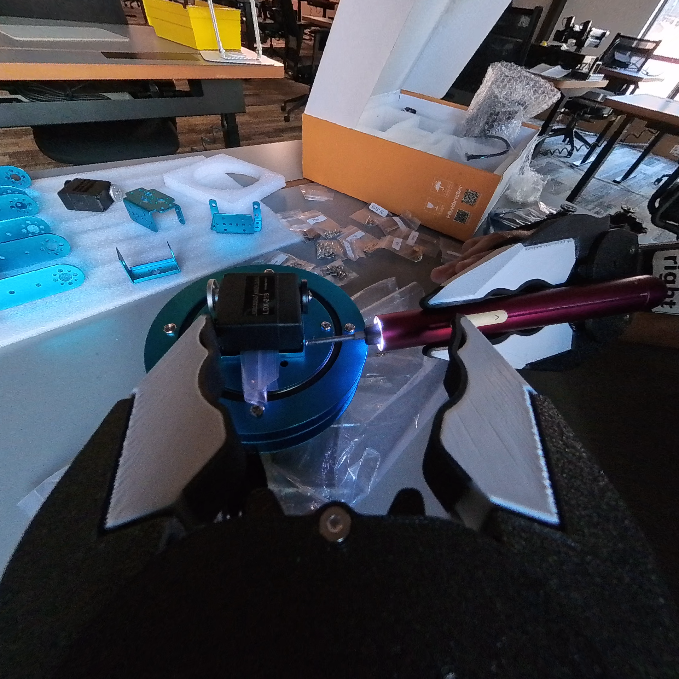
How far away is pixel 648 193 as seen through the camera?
112.36 inches

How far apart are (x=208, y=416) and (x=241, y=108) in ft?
4.309

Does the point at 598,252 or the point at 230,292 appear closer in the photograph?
the point at 230,292

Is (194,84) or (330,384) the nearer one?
(330,384)

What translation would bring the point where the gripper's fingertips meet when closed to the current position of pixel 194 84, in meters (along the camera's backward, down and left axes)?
(-0.788, -0.827, 0.478)

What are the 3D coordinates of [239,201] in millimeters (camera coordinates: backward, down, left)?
(-361, -175, 126)

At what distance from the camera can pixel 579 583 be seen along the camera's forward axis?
0.156ft

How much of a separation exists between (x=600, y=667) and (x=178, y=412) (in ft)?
0.300

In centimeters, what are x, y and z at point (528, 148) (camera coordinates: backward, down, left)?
(-43.8, -29.4, -29.0)

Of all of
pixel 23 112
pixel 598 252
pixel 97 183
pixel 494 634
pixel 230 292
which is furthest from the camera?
pixel 23 112

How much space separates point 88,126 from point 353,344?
168.8 centimetres

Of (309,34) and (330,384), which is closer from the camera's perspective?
(330,384)

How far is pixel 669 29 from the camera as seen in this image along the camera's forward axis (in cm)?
352.3

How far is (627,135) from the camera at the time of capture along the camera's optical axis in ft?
13.060

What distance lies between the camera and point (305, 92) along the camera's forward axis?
151.82 inches

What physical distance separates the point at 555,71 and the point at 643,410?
265.0 centimetres

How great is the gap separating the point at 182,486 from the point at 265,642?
0.110 feet

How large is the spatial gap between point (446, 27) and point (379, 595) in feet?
2.487

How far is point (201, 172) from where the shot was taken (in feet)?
1.344

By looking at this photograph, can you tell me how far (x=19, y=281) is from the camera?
0.230m

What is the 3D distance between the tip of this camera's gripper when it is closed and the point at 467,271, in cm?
7.3

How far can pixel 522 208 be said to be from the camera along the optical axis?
48.6cm

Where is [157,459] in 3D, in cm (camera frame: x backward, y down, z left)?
(-6.7, 2.8, 4.2)

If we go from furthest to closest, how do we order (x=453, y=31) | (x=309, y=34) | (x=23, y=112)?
(x=309, y=34), (x=23, y=112), (x=453, y=31)

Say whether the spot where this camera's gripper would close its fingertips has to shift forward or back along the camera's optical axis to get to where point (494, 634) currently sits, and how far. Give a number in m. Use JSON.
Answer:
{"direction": "back", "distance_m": 0.113}

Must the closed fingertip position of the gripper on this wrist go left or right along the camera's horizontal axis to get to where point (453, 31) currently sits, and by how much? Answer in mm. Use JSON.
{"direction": "right", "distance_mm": 198}

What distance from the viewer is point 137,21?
383.6 cm
